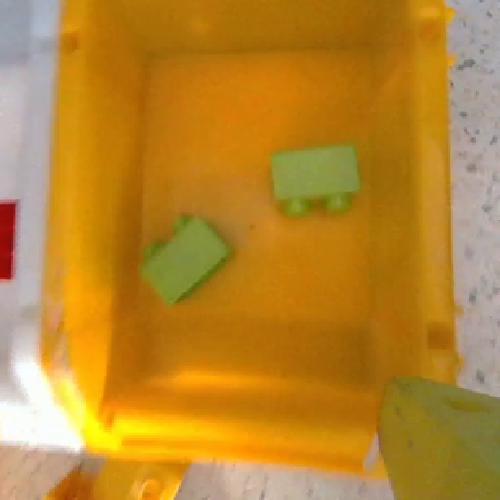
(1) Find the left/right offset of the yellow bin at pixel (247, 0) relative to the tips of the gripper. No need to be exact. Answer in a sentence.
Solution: Centering the tool tip on the yellow bin at pixel (247, 0) calls for a sideways translation of 2 centimetres right.
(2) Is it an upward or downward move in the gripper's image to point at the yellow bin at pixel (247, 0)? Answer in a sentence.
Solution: Pointing the TCP at the yellow bin at pixel (247, 0) means moving it in the image up.
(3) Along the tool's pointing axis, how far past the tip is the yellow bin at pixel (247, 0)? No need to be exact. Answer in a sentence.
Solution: For the fingertips to be even with the yellow bin at pixel (247, 0), the arm must advance 14 centimetres.
